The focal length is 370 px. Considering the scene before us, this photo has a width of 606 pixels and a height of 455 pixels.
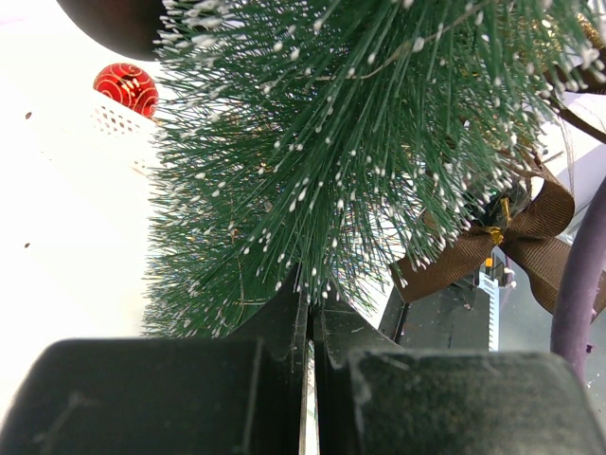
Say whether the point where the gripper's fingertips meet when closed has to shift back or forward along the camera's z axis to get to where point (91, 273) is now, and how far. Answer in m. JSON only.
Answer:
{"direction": "forward", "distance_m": 0.200}

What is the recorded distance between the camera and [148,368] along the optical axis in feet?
0.106

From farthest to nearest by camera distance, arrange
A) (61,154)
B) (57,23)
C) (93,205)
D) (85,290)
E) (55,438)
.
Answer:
1. (57,23)
2. (61,154)
3. (93,205)
4. (85,290)
5. (55,438)

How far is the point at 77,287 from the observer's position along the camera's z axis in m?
0.335

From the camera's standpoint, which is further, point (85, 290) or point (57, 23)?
point (57, 23)

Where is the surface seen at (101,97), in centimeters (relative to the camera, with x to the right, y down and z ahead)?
(-24.9, -15.8, 44.2)

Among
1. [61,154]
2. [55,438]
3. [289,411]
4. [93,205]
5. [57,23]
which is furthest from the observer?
[57,23]

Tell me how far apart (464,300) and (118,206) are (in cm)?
46.0

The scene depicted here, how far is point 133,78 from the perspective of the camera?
1.551ft

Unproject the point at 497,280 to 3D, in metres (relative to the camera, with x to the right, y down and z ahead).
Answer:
(0.301, 0.082, 0.583)

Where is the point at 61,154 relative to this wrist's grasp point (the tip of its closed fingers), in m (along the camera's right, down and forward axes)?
(-0.294, -0.106, 0.285)

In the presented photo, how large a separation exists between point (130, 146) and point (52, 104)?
0.125m

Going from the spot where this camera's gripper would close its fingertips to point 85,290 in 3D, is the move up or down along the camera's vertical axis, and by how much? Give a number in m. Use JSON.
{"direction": "down", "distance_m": 0.038}

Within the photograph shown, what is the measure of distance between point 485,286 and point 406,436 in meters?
0.592

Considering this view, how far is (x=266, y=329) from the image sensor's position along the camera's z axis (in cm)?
8.3

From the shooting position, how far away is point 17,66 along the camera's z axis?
51.0 centimetres

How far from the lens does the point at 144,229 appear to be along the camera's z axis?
1.333 ft

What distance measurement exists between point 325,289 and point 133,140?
446mm

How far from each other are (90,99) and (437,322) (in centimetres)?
51.5

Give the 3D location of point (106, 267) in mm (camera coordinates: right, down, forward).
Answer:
(-197, 39, 359)

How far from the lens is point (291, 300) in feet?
0.340

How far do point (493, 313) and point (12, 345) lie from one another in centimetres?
54.8

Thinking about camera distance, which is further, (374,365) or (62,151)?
(62,151)

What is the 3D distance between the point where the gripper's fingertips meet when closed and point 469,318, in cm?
41.8

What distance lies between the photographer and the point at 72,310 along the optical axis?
320 millimetres

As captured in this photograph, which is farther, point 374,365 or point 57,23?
point 57,23

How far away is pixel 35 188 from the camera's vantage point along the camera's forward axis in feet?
1.279
